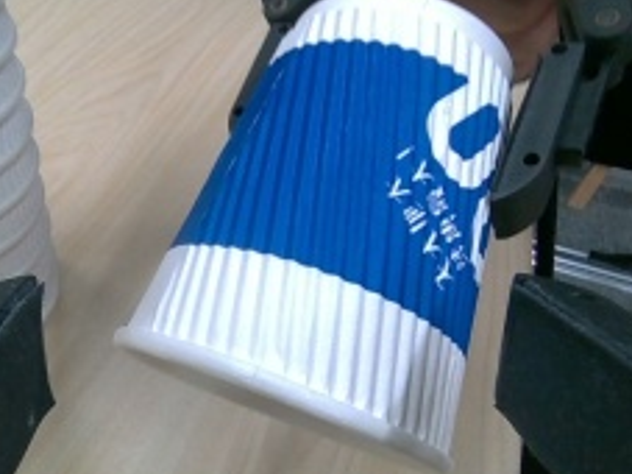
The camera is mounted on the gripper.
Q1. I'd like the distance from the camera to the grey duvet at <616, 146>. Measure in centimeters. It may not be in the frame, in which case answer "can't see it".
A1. can't see it

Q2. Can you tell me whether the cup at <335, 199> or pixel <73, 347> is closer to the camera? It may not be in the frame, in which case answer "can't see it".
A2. The cup at <335, 199>

